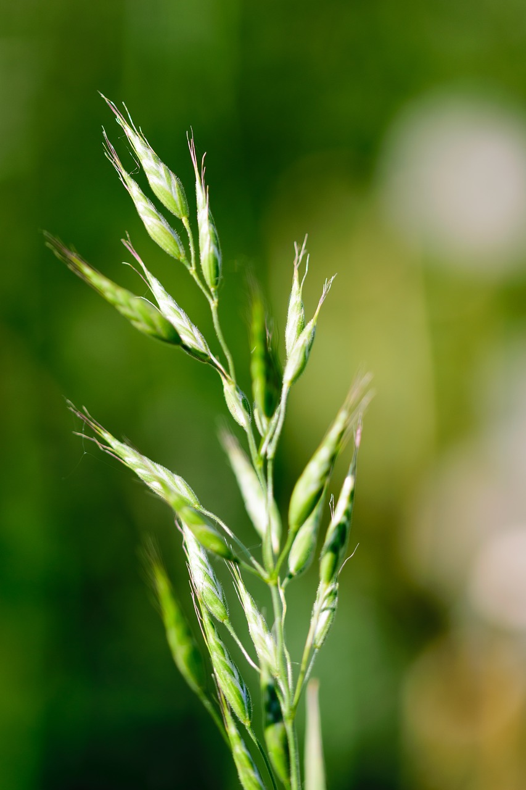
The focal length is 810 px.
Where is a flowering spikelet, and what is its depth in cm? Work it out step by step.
Location: (325, 460)
Endpoints: (290, 528), (364, 378)
Apparent span = sqrt((364 - 290)^2 + (528 - 378)^2) = 167 px
Actual span: about 1.9 cm
Distance = focal length * actual span / apparent span = 810 * 1.9 / 167 = 9.2 cm
